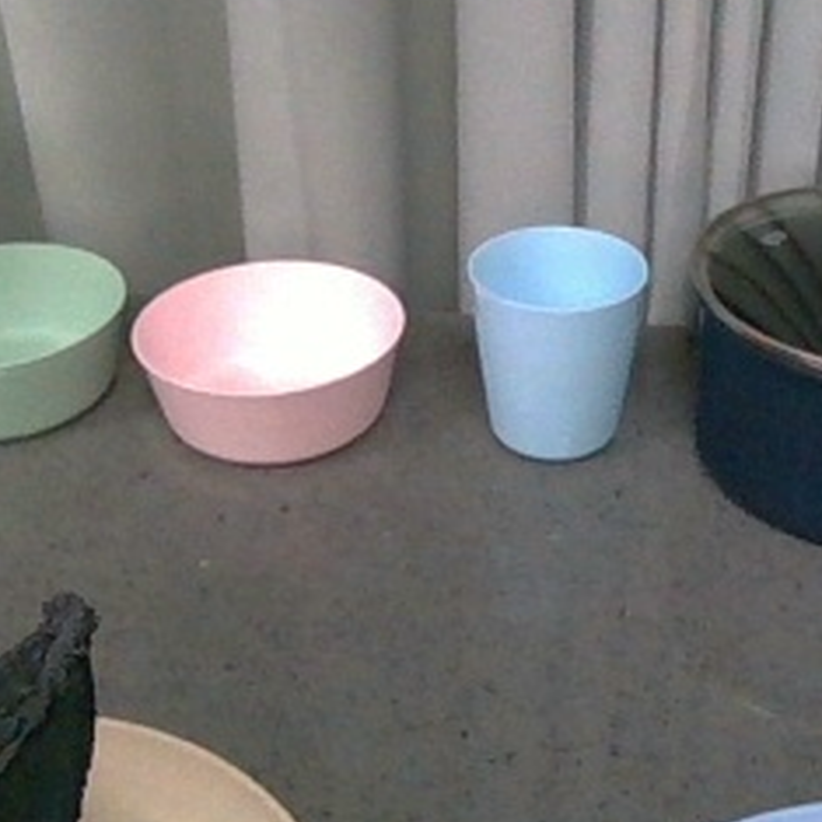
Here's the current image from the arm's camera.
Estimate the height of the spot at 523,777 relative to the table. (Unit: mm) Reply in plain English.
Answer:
It's 0 mm up.
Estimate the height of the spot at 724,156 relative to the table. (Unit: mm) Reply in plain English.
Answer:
Its height is 96 mm.
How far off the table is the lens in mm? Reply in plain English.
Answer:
It's 347 mm up.
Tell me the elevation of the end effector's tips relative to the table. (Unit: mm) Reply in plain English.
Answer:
The drop is 276 mm.
